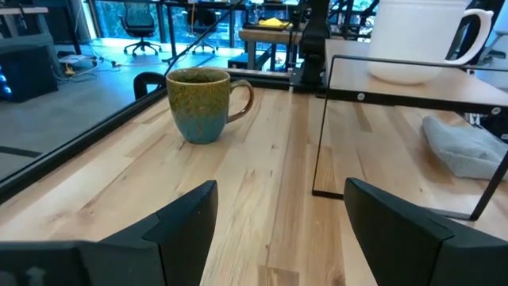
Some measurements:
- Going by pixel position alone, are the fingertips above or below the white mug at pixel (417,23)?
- below
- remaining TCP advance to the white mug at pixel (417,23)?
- 20.4 cm
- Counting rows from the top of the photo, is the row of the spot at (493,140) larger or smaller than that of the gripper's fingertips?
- smaller
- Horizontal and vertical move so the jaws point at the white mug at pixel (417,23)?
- 16.1 cm to the right, 8.5 cm up
